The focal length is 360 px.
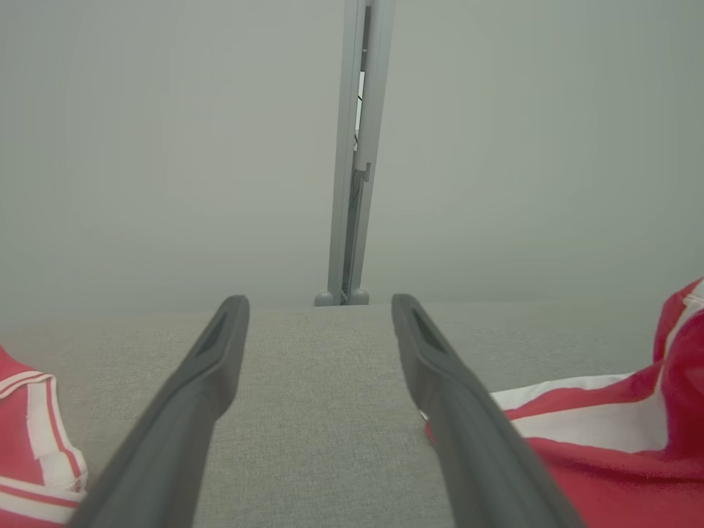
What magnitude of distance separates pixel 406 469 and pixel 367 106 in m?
0.564

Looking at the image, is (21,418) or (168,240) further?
(168,240)

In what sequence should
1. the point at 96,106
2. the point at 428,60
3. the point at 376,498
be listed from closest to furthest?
1. the point at 376,498
2. the point at 96,106
3. the point at 428,60

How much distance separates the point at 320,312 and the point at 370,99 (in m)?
0.390

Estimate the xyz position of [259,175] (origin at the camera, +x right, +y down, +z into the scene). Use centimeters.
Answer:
(-16.1, -15.4, 62.6)

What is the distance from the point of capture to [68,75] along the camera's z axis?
50.6 centimetres

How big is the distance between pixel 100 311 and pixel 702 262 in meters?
1.361

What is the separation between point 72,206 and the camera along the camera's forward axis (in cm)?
57.8

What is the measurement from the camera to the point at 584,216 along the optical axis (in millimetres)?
789

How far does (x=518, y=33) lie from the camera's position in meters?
0.622

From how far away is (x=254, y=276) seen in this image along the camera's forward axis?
69.9 centimetres

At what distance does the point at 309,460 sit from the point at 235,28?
23.13 inches

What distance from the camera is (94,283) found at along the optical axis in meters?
0.638

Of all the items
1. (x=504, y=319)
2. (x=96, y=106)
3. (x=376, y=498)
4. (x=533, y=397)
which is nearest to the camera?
(x=376, y=498)

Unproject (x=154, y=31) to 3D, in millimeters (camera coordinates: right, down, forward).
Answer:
(-288, -341, 512)

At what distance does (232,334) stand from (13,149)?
0.701 m

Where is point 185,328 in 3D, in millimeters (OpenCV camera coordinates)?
(-186, 73, 388)

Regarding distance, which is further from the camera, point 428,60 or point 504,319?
point 428,60

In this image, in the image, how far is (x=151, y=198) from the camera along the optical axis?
60.2cm

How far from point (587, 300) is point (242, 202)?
577mm

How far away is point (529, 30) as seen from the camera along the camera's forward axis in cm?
62.3

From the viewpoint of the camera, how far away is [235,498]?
8.28 inches
